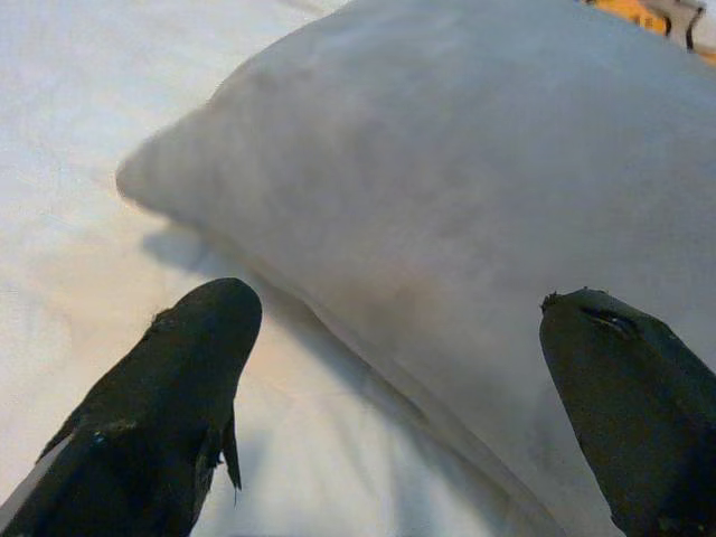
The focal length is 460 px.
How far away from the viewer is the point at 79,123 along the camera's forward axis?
0.356 m

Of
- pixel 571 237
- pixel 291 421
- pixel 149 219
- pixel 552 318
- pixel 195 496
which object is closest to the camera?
pixel 195 496

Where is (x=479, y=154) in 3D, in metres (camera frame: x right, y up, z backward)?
(0.047, 0.047, -0.185)

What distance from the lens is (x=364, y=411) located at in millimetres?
247

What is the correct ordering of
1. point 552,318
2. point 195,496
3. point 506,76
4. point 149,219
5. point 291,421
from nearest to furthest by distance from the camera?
1. point 195,496
2. point 552,318
3. point 506,76
4. point 291,421
5. point 149,219

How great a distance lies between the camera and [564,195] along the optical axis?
17.5 cm

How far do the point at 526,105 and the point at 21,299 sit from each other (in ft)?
0.938

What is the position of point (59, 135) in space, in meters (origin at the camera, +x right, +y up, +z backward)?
(-0.226, 0.103, -0.346)

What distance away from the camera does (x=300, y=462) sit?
0.229 metres

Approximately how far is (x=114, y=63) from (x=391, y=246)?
36.6cm

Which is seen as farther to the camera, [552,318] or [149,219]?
[149,219]

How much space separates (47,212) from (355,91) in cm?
23.0

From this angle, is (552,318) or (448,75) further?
(448,75)

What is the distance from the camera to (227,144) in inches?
9.66

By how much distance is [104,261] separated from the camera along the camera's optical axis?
285 millimetres

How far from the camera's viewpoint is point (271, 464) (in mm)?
227

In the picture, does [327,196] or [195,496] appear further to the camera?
[327,196]

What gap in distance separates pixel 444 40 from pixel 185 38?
1.076 ft

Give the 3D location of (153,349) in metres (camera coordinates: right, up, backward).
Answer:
(-0.032, -0.012, -0.071)

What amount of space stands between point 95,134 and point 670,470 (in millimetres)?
398

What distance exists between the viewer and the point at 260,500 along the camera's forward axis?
0.715ft

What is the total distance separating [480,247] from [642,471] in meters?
0.111

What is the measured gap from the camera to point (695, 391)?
0.065 m
